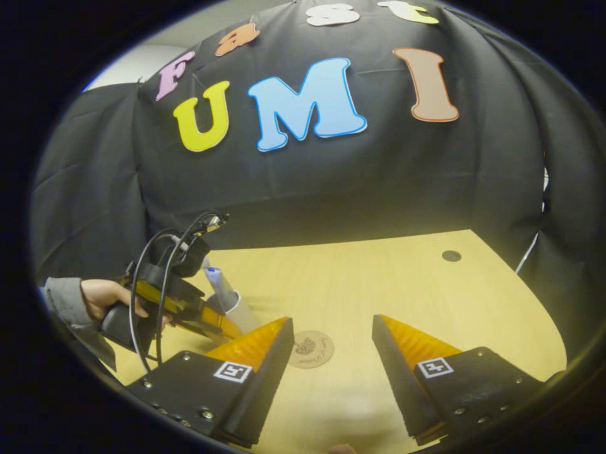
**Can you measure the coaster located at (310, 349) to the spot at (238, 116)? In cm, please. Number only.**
79.8

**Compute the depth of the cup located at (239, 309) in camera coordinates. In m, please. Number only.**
0.319

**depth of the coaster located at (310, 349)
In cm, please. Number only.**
29.8

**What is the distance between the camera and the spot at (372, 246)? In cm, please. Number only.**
58.7

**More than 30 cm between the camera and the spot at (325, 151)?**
Yes

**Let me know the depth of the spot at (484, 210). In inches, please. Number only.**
17.7

